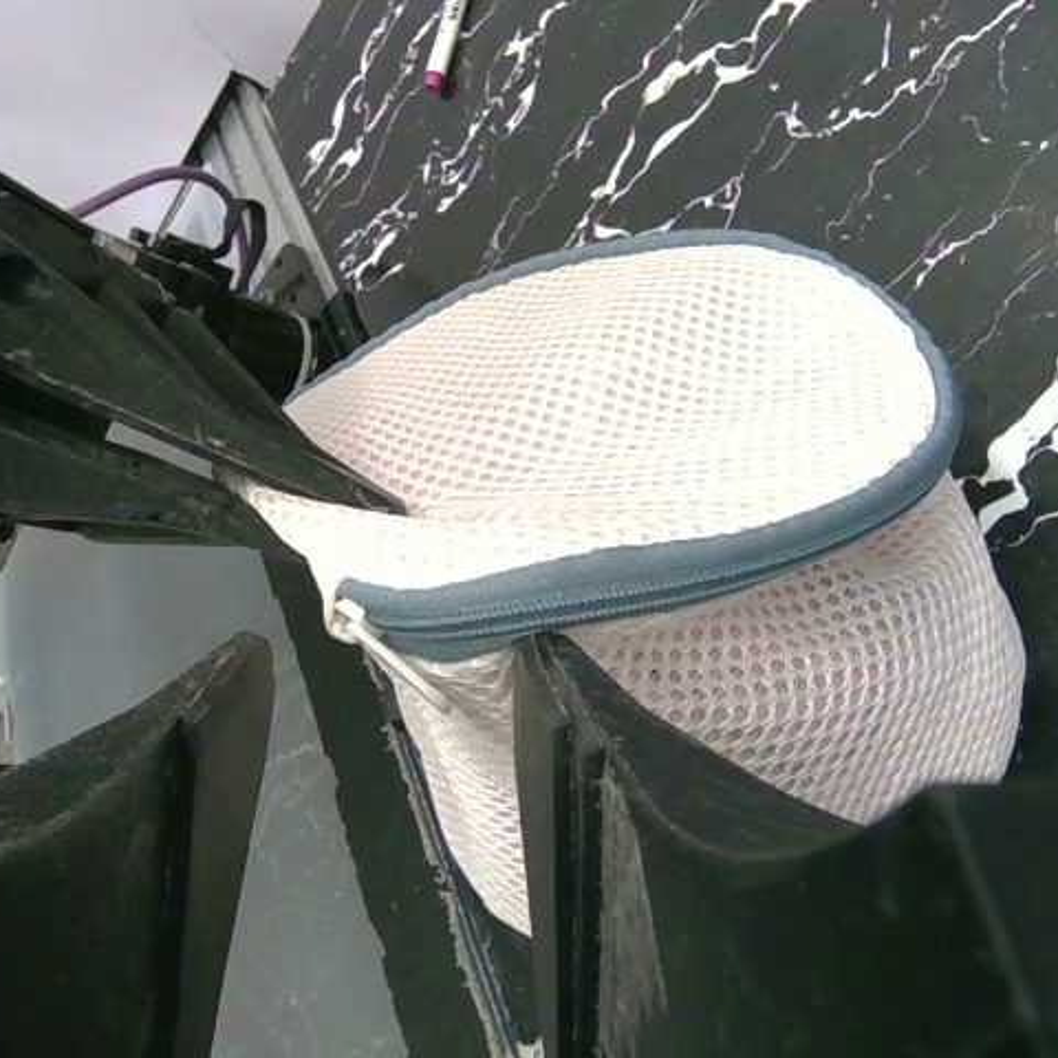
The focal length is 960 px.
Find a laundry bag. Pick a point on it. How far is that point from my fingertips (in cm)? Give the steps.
Where the fingertips would meet: at (388, 649), depth ≈ 14.9 cm
Laundry bag: at (651, 424), depth ≈ 18.4 cm
Forward = object depth − fingertip depth = 18.4 − 14.9 = 3.5 cm
Right of the fingertips ≈ 4.9 cm
Down from the fingertips ≈ -3.9 cm
Distance = √(forward² + right² + down²) = √(3.5² + 4.9² + (-3.9)²) = 7.2 cm
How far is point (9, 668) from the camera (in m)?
0.859
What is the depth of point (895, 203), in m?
0.302
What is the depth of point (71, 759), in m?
0.091
